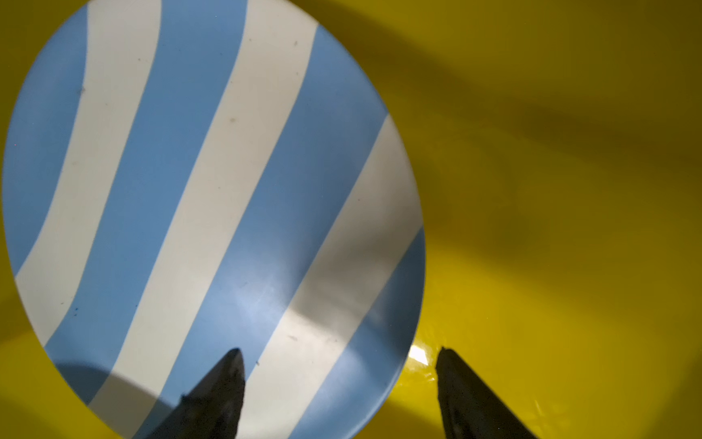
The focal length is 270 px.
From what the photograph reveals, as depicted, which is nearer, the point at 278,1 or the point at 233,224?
the point at 278,1

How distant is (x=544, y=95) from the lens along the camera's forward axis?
0.399 ft

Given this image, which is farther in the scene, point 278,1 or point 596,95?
point 596,95

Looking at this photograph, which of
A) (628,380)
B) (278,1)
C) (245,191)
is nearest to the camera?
(278,1)

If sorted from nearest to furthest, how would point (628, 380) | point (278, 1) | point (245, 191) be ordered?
1. point (278, 1)
2. point (245, 191)
3. point (628, 380)

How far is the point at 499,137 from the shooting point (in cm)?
12.8

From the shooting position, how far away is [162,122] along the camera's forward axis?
0.372 feet

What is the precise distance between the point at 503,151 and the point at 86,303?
21.9cm

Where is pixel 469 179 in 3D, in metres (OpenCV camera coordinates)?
(0.057, -0.018, 0.133)

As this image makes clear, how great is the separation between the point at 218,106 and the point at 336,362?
0.110 meters

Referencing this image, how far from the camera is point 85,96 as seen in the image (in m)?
0.116

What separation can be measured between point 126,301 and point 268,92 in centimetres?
11.9

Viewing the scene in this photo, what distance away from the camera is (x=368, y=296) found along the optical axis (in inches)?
4.25

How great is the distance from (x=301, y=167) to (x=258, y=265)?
1.72 inches

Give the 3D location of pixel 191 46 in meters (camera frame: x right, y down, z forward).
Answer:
(-0.064, -0.065, 0.105)

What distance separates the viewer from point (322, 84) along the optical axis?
0.318 feet

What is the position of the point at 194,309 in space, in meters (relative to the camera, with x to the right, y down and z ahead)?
(-0.073, 0.039, 0.125)

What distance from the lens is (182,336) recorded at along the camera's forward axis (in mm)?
129

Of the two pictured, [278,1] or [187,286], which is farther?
[187,286]

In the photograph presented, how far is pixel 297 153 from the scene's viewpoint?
0.345 feet

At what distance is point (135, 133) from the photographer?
0.381 feet

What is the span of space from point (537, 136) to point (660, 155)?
0.048m

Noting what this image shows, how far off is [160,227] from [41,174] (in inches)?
2.67
